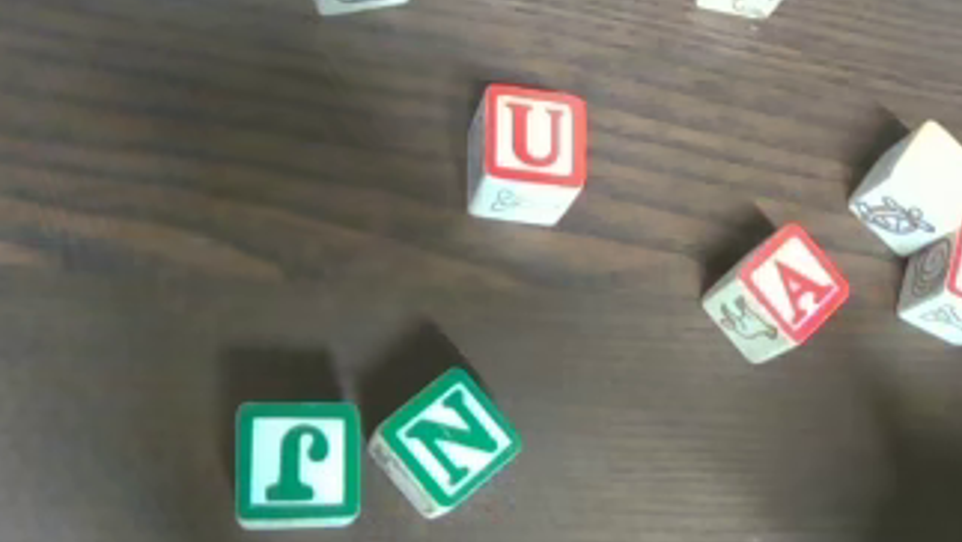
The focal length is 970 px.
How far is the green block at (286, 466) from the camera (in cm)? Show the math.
Actual size ≈ 3.0 cm
Opposite edges: (236, 466), (358, 466)
Apparent size = 358 - 236 = 122 px
Distance = focal length * actual size / apparent size = 970 * 3.0 / 122 = 23.9 cm
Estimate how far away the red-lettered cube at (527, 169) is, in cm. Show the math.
Actual size ≈ 3.9 cm
Opposite edges: (527, 90), (527, 221)
Apparent size = 221 - 90 = 131 px
Distance = focal length * actual size / apparent size = 970 * 3.9 / 131 = 28.9 cm
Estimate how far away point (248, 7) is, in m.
0.298
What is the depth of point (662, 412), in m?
0.316
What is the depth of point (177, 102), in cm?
28.6
